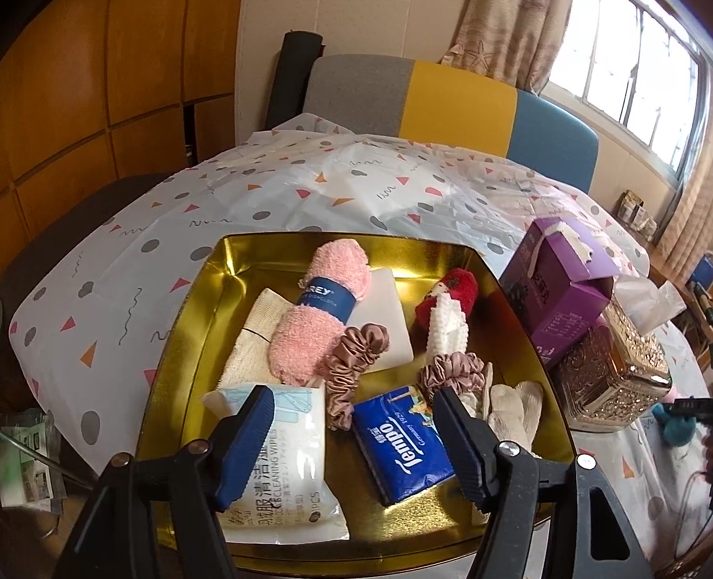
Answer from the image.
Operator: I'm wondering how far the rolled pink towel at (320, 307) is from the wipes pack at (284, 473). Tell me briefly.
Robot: approx 116 mm
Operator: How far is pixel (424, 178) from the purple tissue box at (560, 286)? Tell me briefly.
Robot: Straight line: 442 mm.
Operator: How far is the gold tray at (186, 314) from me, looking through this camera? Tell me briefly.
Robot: 196 mm.
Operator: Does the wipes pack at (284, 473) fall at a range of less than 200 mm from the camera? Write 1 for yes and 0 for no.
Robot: 1
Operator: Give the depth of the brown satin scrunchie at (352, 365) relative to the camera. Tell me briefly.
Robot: I'd say 172 mm.
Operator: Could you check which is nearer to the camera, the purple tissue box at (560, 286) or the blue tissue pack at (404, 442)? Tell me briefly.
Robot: The blue tissue pack is nearer the lens.
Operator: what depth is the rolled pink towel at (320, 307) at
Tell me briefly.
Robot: The depth is 206 mm.
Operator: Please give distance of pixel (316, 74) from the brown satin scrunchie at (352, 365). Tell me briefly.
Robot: Approximately 1109 mm.
